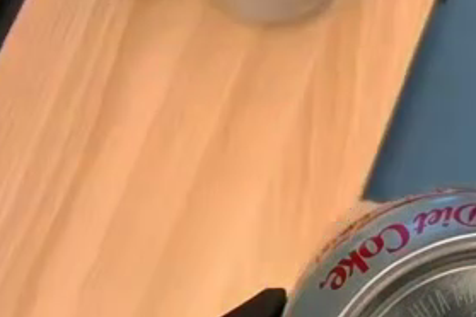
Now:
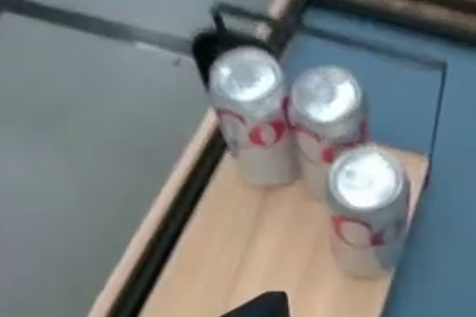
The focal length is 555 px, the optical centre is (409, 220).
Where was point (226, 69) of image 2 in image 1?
out of view
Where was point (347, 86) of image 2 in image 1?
out of view
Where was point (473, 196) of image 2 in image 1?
out of view
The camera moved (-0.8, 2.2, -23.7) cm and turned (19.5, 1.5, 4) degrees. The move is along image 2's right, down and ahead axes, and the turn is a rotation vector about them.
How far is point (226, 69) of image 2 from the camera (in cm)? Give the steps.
Match in image 1: out of view, so can't triangulate
Estimated depth ≈ 45.6 cm
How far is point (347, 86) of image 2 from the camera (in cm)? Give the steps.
Match in image 1: out of view, so can't triangulate
Estimated depth ≈ 46.3 cm
